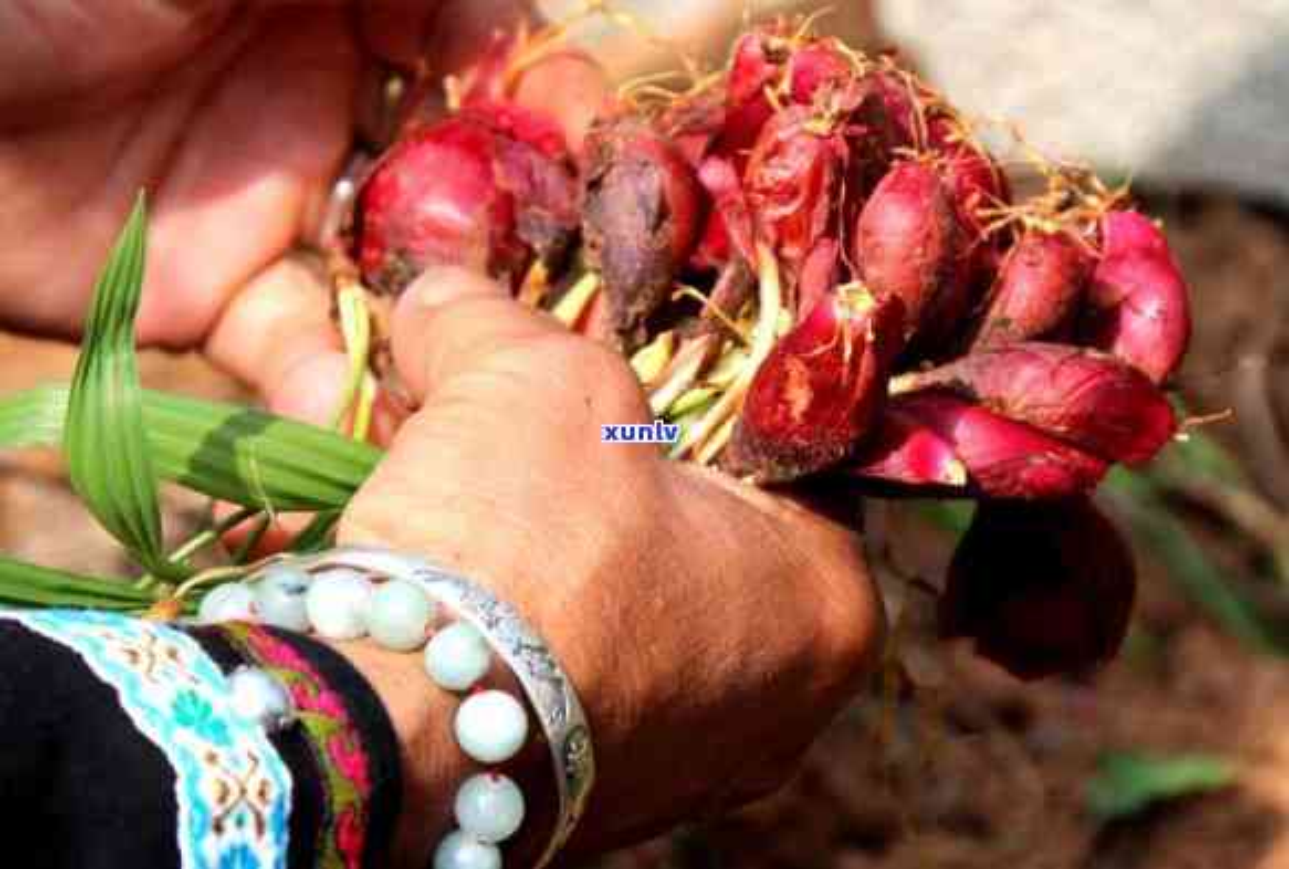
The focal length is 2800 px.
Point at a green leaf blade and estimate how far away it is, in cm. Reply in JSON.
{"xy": [118, 407], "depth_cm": 56.3}
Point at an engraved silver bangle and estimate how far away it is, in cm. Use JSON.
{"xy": [516, 657], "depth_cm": 48.8}
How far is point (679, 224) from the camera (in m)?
0.624
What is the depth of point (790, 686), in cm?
58.6
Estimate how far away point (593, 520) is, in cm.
53.4
